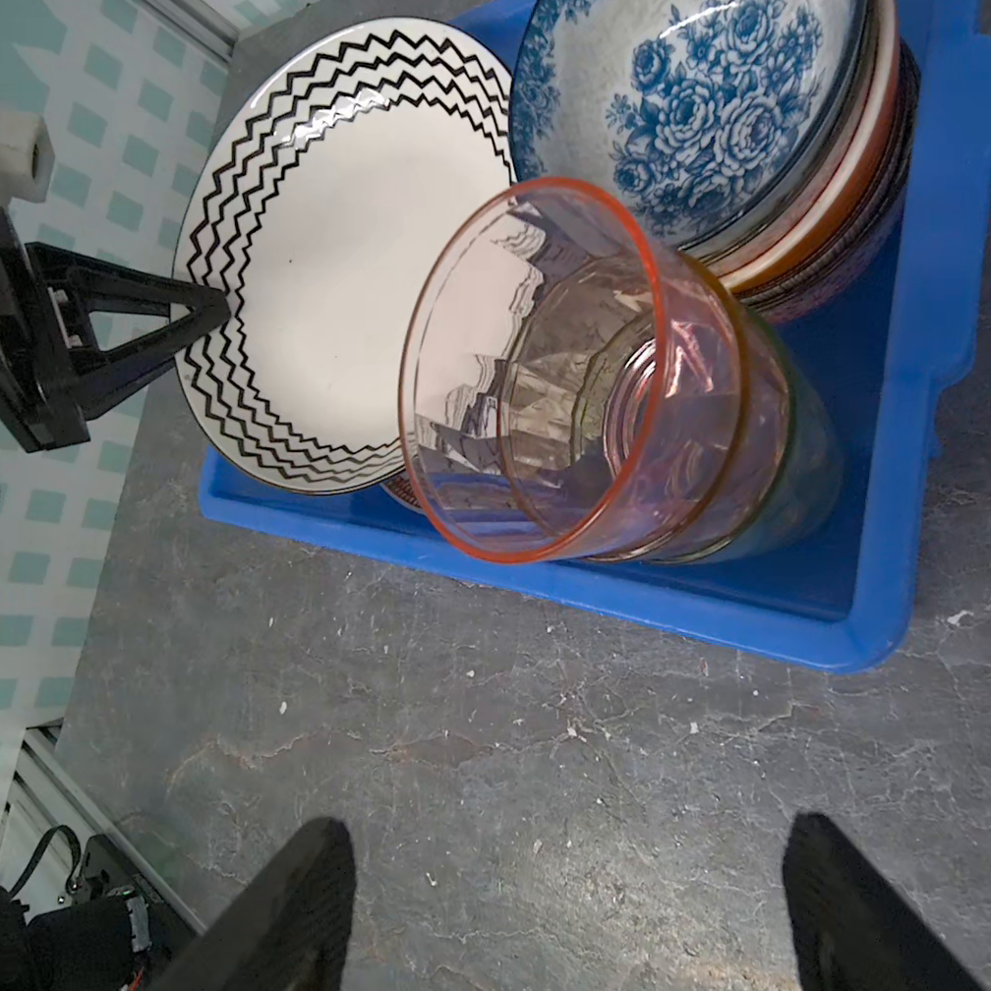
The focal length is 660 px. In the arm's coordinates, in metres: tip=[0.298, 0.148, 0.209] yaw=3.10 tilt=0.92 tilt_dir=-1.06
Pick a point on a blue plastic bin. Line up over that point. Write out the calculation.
Blue plastic bin: at (843, 625)
Going straight down, the gripper lands at: (851, 753)
Error right in the picture: about 0.021 m
Error up in the picture: about 0.037 m
Picture right, in the arm's axes = (cos(yaw), sin(yaw)) = (cos(3.10), sin(3.10)) = (-0.999, 0.042)
Picture up, in the arm's axes = (-sin(yaw), cos(yaw)) = (-0.042, -0.999)
Move = error right * picture right + error up * picture up = 0.021 * (-0.999, 0.042) + 0.037 * (-0.042, -0.999) = (-0.023, -0.036) m
Goal = tip + move = (0.298, 0.148) + (-0.023, -0.036) = (0.275, 0.112) m
Length of the move = sqrt((-0.023)^2 + (-0.036)^2) = 0.043 m
Lined up to begin with (within 0.02 m)? 0.043 >= 0.02, so no
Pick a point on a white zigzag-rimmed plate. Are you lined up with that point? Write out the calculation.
White zigzag-rimmed plate: at (364, 150)
Going straight down, the gripper lands at: (851, 753)
Error right in the picture: about -0.178 m
Error up in the picture: about 0.265 m
Picture right, in the arm's axes = (cos(yaw), sin(yaw)) = (cos(3.10), sin(3.10)) = (-0.999, 0.042)
Picture up, in the arm's axes = (-sin(yaw), cos(yaw)) = (-0.042, -0.999)
Move = error right * picture right + error up * picture up = -0.178 * (-0.999, 0.042) + 0.265 * (-0.042, -0.999) = (0.167, -0.272) m
Goal = tip + move = (0.298, 0.148) + (0.167, -0.272) = (0.465, -0.124) m
Length of the move = sqrt(0.167^2 + (-0.272)^2) = 0.319 m
Lined up (within 0.02 m)? 0.319 >= 0.02, so no
